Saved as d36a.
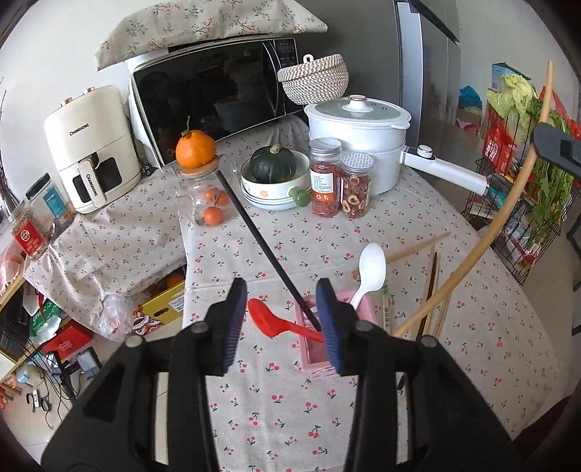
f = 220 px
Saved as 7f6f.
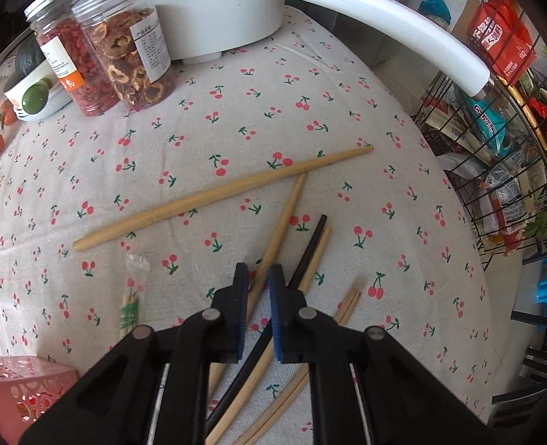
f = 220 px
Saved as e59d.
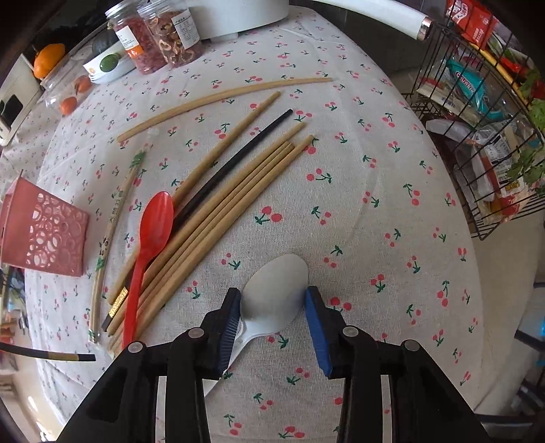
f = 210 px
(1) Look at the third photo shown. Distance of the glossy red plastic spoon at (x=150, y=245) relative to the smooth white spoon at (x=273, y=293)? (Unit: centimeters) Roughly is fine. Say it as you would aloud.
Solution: Nine centimetres.
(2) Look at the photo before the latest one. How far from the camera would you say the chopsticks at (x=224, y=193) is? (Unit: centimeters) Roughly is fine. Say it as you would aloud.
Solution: Fourteen centimetres.
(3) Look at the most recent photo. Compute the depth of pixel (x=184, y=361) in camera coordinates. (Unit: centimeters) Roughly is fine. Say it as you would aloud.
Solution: Six centimetres.
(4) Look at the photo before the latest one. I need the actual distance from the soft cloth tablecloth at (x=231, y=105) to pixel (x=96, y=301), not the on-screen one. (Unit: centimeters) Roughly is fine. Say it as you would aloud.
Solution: Eighteen centimetres.
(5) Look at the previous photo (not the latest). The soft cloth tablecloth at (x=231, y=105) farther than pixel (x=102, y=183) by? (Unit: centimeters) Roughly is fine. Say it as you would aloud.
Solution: Three centimetres.
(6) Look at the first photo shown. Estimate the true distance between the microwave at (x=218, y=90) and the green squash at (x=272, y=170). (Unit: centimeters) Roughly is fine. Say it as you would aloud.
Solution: Twenty-five centimetres.
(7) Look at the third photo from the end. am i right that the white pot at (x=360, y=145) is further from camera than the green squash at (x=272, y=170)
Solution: No.
